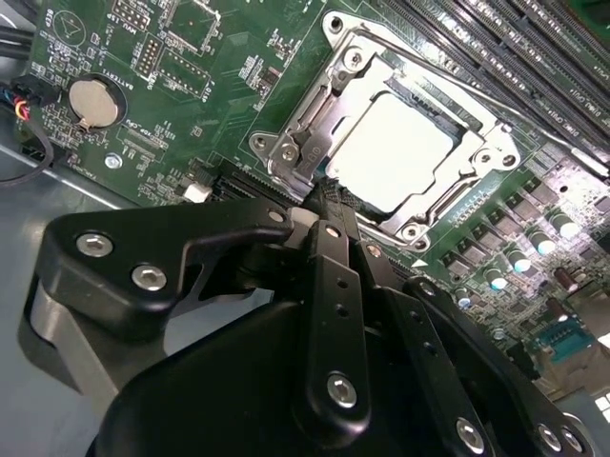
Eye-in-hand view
Prompt: Estimate the camera's range to the spot at pixel 418,106. (in millimetres)
Response: 150

Prompt: Check which of the spot at pixel 262,393 and the spot at pixel 247,201 is farther from the camera.
Response: spot at pixel 247,201

Prompt: depth from camera for the spot at pixel 395,391
(in millimetres)
Response: 76

